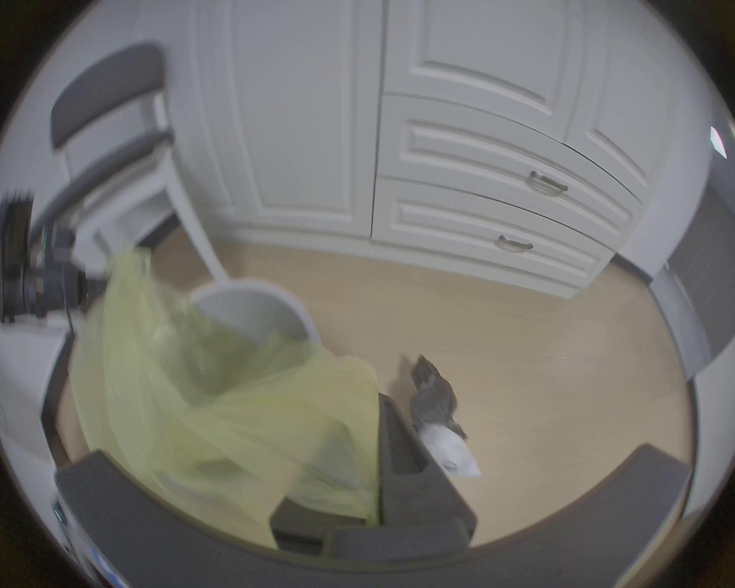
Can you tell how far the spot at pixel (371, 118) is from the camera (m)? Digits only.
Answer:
0.322
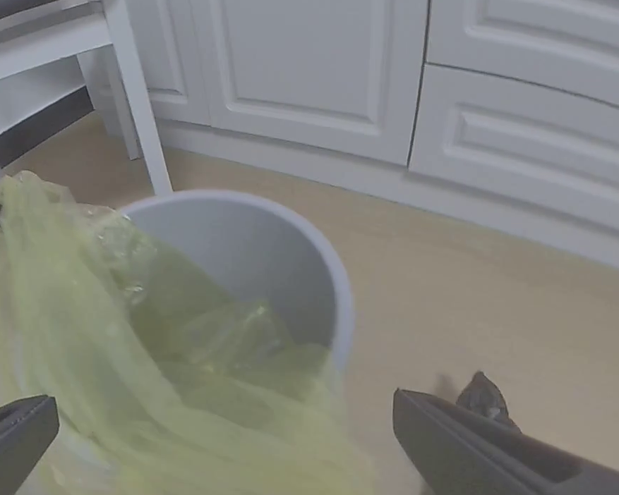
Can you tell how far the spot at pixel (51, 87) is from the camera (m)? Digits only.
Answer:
0.851
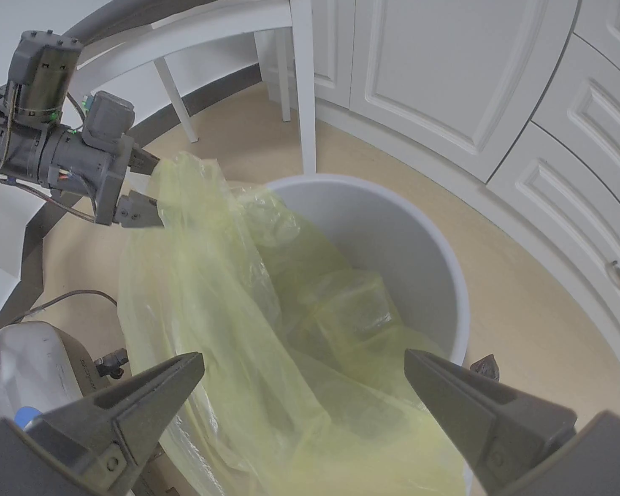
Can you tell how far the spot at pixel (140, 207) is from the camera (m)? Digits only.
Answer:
0.143
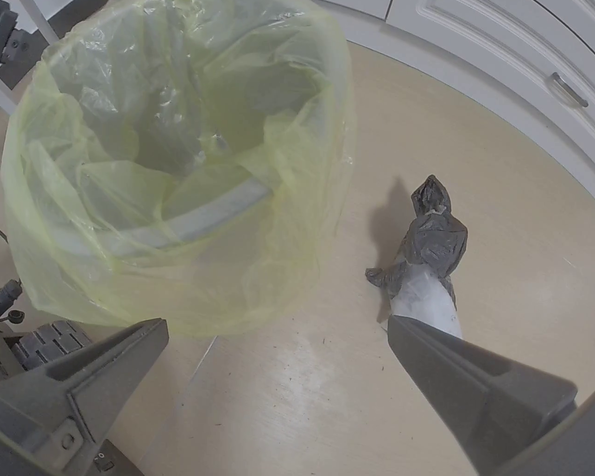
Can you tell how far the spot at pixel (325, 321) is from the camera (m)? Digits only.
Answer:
0.309
